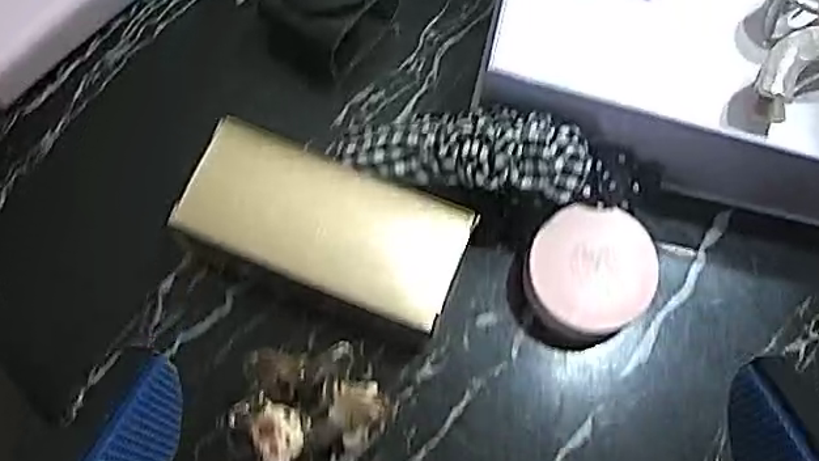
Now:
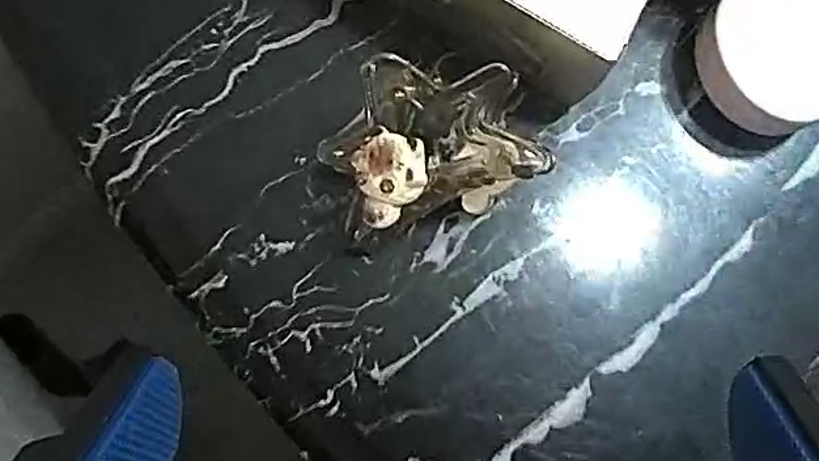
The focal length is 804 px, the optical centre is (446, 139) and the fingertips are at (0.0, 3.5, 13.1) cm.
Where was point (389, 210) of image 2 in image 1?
out of view
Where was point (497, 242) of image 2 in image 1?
out of view
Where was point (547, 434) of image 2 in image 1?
out of view
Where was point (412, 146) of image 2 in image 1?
[288, 416]
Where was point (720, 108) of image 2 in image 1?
[548, 325]
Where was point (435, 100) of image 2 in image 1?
[311, 365]
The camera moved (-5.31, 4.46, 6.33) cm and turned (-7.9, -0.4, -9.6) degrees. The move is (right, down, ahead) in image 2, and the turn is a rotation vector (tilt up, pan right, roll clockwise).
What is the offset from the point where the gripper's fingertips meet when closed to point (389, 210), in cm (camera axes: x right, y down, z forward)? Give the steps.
In image 1: out of view, so can't triangulate
Depth ≈ 19.7 cm
Right of the camera = (x - centre x) · depth / focal length = (389 - 446) · 19.7 / 804 = -1.4 cm
Down from the camera = (y - centre y) · depth / focal length = (210 - 139) · 19.7 / 804 = 1.7 cm
From the fingertips = (right, down, depth) - fingertips = (-1.4, 1.7, 19.7) - (0.0, 3.5, 13.1) = (-1.4, -1.8, 6.6) cm
Would the fingertips close on that exact spot? no
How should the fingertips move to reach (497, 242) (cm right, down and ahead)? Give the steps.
In image 1: out of view, so can't triangulate
Depth ≈ 22.5 cm
Right of the camera = (x - centre x) · depth / focal length = (497 - 446) · 22.5 / 804 = 1.4 cm
Down from the camera = (y - centre y) · depth / focal length = (242 - 139) · 22.5 / 804 = 2.9 cm
From the fingertips = (right, down, depth) - fingertips = (1.4, 2.9, 22.5) - (0.0, 3.5, 13.1) = (1.4, -0.6, 9.4) cm
Would the fingertips close on that exact spot? no
